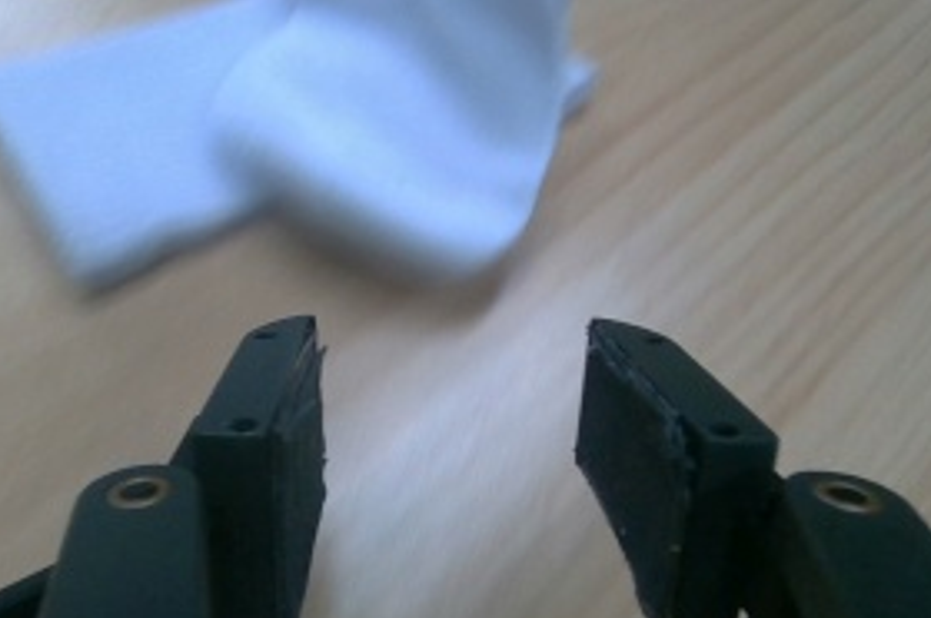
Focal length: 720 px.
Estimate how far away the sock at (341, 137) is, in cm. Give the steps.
True size ≈ 7.9 cm
Endpoints: (221, 137), (556, 137)
Size in pixels = 556 − 221 = 335 px
Depth = focal length × true size / size in pixels = 720 × 7.9 / 335 = 17.0 cm
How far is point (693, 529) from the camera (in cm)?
7.7
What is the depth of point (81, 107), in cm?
17.0
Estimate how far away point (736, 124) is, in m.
0.192
